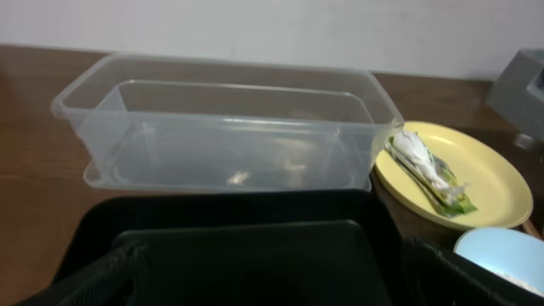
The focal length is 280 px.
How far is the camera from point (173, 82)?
13.74 inches

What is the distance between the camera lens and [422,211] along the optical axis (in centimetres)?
30.3

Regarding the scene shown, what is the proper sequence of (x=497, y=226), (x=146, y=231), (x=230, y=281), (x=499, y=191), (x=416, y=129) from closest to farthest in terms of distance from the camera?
(x=230, y=281) < (x=146, y=231) < (x=497, y=226) < (x=499, y=191) < (x=416, y=129)

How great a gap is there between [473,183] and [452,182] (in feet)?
0.16

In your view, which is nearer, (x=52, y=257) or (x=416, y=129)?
(x=52, y=257)

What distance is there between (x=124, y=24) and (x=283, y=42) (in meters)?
0.31

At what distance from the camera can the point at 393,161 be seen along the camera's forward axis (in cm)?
36.7

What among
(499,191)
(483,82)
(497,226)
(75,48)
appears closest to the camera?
(497,226)

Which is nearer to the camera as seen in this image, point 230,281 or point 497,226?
point 230,281

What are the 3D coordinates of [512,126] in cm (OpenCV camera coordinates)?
(41.3, -4.7, 47.2)

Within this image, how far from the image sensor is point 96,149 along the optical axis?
0.27 metres

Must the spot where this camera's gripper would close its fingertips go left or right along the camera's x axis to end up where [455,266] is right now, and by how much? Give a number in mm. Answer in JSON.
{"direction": "right", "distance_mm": 47}

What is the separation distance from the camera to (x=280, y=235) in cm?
27.5

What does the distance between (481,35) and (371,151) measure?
0.49 m

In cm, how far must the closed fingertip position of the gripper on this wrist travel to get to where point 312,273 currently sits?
17.4

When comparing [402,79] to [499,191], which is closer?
[499,191]

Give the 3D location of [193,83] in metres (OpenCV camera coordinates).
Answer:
(-0.103, -0.089, 0.352)

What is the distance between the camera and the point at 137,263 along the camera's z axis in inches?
3.55

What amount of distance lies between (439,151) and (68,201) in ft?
1.54

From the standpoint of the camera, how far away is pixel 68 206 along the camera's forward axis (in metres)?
0.28

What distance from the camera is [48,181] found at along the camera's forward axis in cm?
30.7

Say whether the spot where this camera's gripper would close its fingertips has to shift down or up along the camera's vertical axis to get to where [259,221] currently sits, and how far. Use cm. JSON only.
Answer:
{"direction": "down", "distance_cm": 3.5}

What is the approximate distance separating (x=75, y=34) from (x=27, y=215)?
1.420 ft

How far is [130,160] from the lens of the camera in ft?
0.90

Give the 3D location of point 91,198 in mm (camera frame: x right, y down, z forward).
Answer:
(-197, 48, 294)

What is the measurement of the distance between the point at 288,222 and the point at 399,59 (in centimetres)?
46.8

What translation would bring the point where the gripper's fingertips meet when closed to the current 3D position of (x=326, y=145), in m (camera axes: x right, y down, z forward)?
(0.051, -0.041, 0.167)
